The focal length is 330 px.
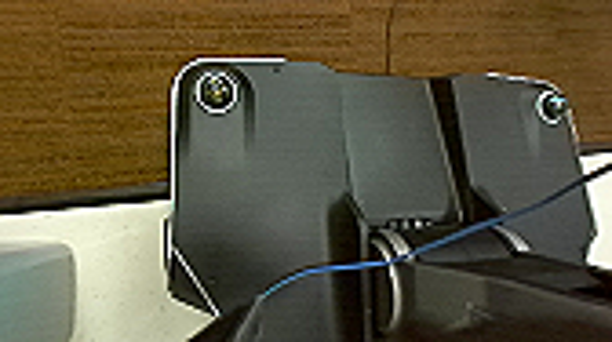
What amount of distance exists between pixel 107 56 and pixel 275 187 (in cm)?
51.2

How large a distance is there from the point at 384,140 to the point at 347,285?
0.227 metres

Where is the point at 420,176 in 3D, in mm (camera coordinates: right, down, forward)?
(176, 8, 506)

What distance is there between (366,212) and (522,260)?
19.1cm

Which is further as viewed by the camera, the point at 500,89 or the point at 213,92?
the point at 500,89

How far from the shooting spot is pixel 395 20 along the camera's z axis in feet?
2.788

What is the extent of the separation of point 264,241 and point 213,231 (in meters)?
0.063

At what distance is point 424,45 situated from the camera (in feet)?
2.809

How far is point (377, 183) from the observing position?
0.484m

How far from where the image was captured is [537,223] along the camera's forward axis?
50.8cm

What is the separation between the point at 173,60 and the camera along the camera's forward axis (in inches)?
26.91

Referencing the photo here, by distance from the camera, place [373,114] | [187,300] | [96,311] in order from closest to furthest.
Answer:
[187,300]
[373,114]
[96,311]

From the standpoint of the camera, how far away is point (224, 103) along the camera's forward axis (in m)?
0.421

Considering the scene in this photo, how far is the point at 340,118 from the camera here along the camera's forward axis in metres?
0.460

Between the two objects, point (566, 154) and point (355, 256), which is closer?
point (355, 256)

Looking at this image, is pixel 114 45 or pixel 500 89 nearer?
pixel 500 89

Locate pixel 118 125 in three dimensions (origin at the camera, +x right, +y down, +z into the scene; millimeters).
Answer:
(-377, -92, 665)

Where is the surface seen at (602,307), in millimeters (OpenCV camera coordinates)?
(178, 82, 197)

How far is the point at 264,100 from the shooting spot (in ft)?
1.456

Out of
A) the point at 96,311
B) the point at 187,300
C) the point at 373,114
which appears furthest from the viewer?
the point at 96,311

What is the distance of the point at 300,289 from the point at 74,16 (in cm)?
69.2

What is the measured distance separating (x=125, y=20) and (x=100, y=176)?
32.8 centimetres

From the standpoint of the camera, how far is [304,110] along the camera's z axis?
1.485ft
